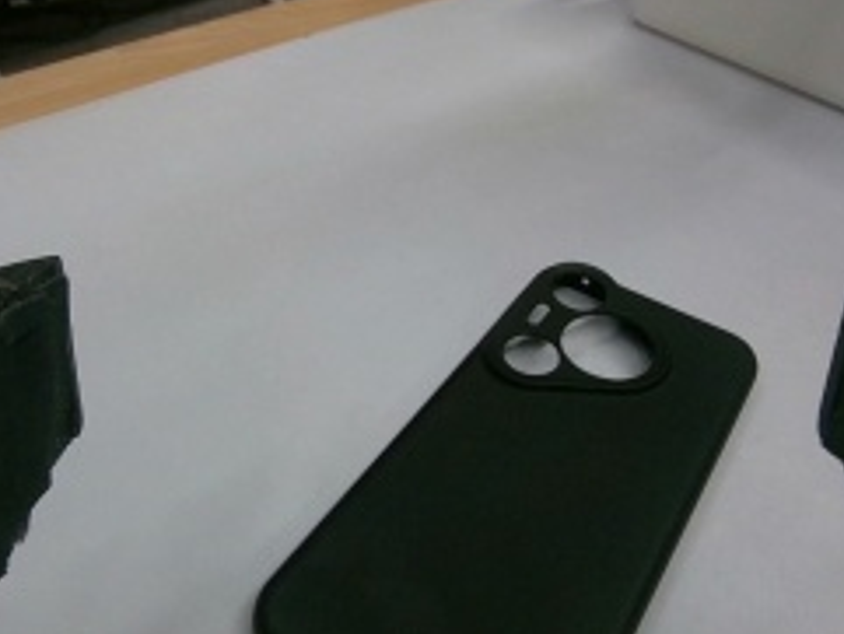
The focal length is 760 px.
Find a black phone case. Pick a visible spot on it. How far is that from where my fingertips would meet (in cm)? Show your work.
Where the fingertips would meet: at (443, 314), depth: about 11.4 cm
Black phone case: at (523, 502), depth: about 20.1 cm
Forward = object depth - fingertip depth = 20.1 - 11.4 = 8.7 cm
Right of the fingertips: about 2.9 cm
Down from the fingertips: about 5.6 cm
Total distance = sqrt(forward^2 + right^2 + down^2) = sqrt(8.7^2 + 2.9^2 + 5.6^2) = 10.7 cm
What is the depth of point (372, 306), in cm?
27.1
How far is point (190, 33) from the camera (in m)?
0.49
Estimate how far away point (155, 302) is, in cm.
27.2
